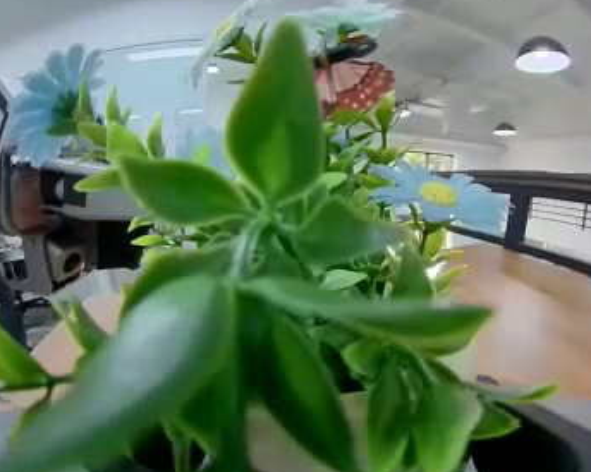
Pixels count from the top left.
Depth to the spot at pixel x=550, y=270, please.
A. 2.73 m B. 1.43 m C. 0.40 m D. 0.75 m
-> C
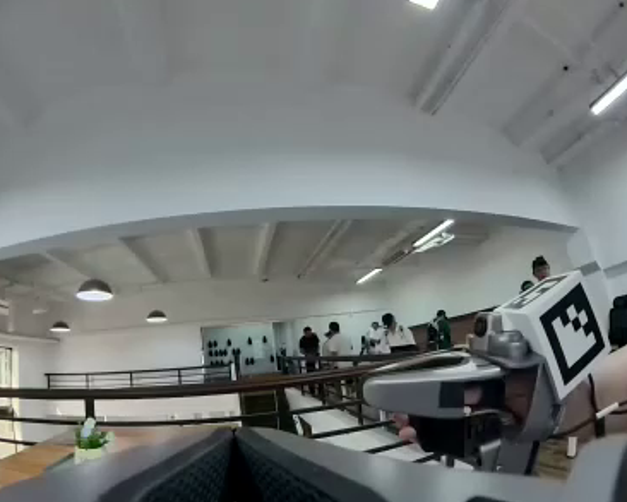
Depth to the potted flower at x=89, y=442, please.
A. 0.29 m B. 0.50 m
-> B
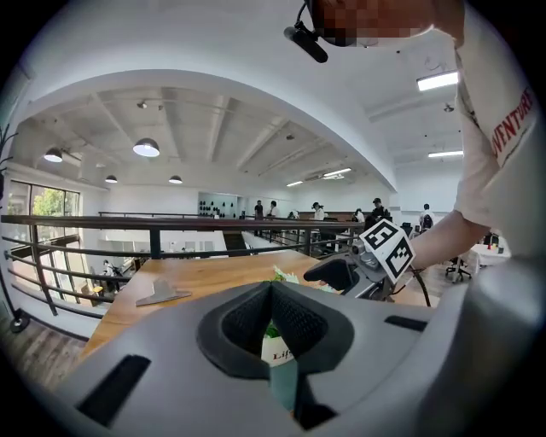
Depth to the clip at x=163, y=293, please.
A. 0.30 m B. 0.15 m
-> A
